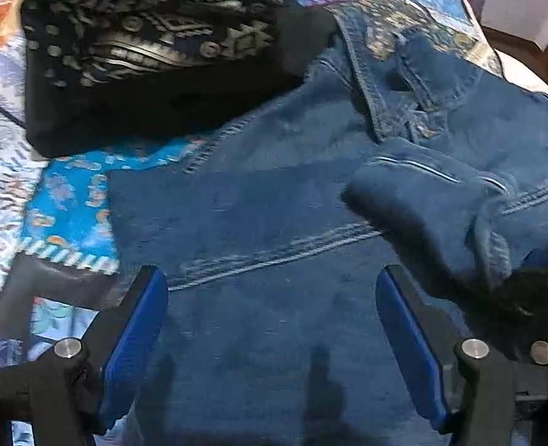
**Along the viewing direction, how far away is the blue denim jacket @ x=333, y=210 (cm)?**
around 24.0 centimetres

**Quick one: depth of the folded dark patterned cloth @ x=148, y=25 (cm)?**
around 22.0 centimetres

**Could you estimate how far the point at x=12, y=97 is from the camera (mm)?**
around 289 millimetres

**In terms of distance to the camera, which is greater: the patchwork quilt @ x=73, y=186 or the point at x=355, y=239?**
the patchwork quilt @ x=73, y=186

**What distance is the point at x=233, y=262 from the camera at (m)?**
around 0.224 metres

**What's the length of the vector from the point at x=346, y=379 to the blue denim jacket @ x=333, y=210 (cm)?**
around 10.7 centimetres

